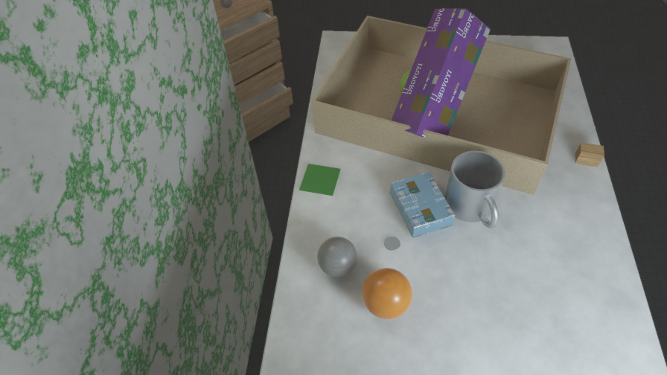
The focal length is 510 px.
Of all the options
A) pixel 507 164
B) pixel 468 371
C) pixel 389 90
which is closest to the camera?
pixel 468 371

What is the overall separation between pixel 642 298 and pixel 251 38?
1.44 m

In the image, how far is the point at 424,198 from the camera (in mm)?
773

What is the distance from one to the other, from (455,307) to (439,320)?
30 millimetres

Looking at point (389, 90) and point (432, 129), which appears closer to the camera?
point (432, 129)

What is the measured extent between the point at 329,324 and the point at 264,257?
1.04 metres

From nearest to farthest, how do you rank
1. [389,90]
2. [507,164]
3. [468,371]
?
[468,371] → [507,164] → [389,90]

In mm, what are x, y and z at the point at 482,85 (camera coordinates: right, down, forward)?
(280, -192, 958)

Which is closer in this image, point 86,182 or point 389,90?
point 86,182

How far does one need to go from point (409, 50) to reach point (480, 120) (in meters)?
0.21

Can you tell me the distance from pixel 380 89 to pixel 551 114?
305 millimetres

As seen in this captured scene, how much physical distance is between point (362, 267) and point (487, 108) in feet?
1.30

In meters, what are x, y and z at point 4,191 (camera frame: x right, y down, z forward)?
(-0.327, 0.004, 0.504)

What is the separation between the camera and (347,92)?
96.1 centimetres

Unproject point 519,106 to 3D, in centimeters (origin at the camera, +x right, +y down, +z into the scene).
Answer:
(33.6, -14.6, 92.0)

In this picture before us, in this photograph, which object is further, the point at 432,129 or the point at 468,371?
the point at 432,129

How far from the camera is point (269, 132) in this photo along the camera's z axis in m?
2.13

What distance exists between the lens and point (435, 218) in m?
0.75

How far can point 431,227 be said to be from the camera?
0.76 meters

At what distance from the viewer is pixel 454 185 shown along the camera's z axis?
2.425ft

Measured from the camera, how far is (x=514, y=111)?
2.994 ft

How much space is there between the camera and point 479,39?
811 millimetres

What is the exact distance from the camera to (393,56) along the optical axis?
102.2cm
